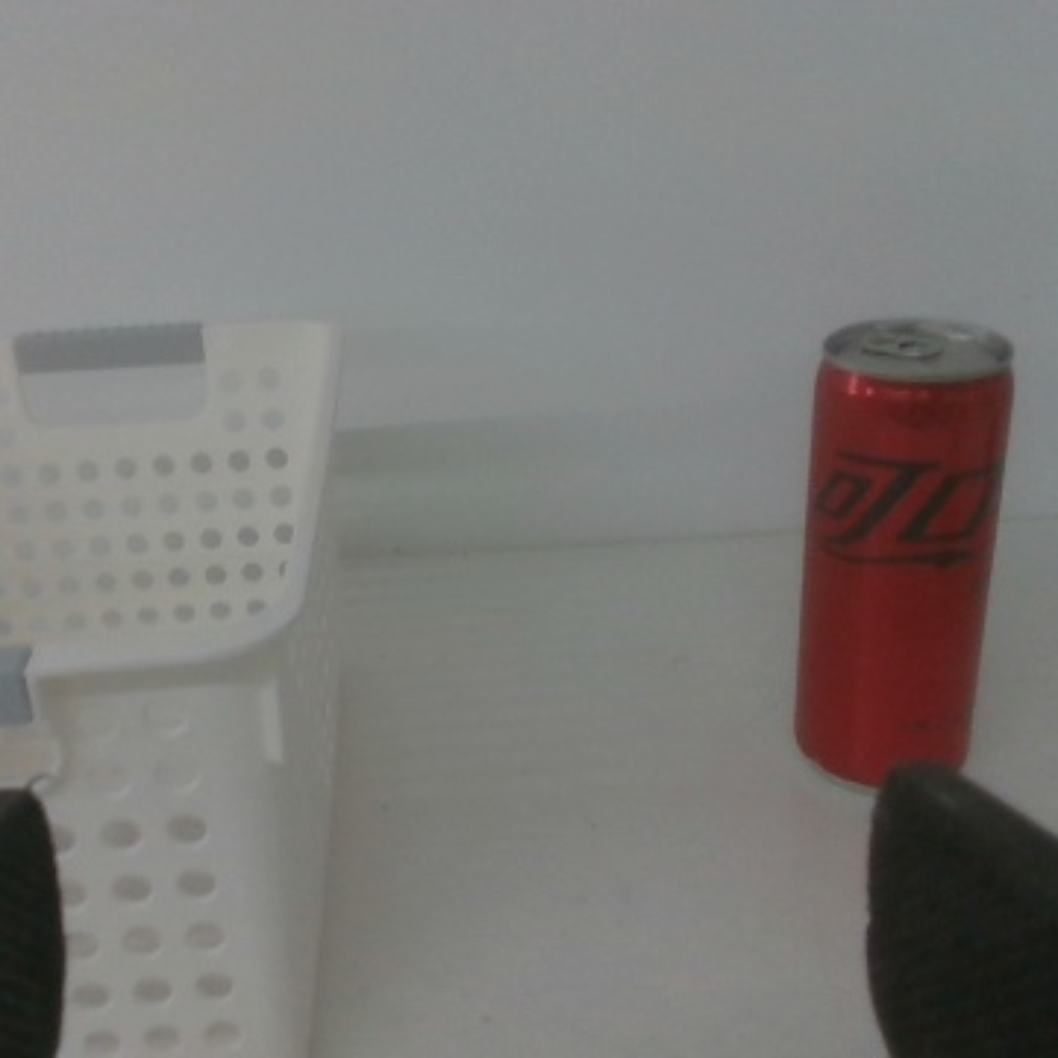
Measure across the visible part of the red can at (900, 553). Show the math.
Real span ≈ 5.4 cm
Opposite edges: (807, 546), (992, 561)
Span in pixels = √((992 − 807)² + (561 − 546)²) = 186 px
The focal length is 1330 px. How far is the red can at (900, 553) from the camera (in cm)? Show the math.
Distance from the camera = focal length × real span ÷ span in pixels = 1330 × 5.4 ÷ 186 = 38.6 cm
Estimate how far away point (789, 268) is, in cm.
59.3
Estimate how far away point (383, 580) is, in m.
0.62
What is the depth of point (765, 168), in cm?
57.5
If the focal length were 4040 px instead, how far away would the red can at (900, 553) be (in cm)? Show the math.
Distance from the camera = focal length × real span ÷ span in pixels = 4040 × 5.4 ÷ 186 = 117.3 cm
